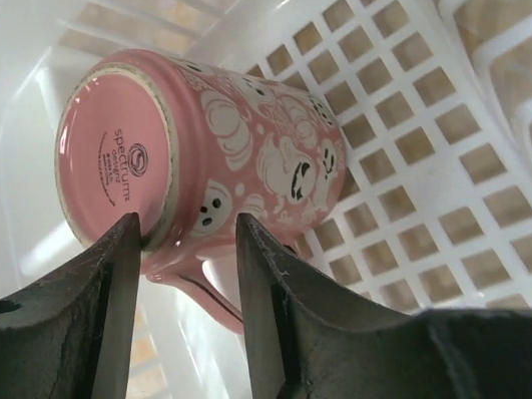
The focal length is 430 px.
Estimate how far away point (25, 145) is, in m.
0.265
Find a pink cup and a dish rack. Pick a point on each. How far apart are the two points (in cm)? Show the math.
Pink cup: pixel (196, 143), depth ≈ 14.1 cm
Dish rack: pixel (447, 100), depth ≈ 19.2 cm
Offset across the image ≈ 11.3 cm
Depth offset = 19.2 − 14.1 = 5.1 cm
Total distance = √(offset across the image² + depth offset²) = √(11.3² + 5.1²) = 12.4 cm
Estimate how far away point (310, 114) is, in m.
0.202
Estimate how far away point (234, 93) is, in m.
0.164
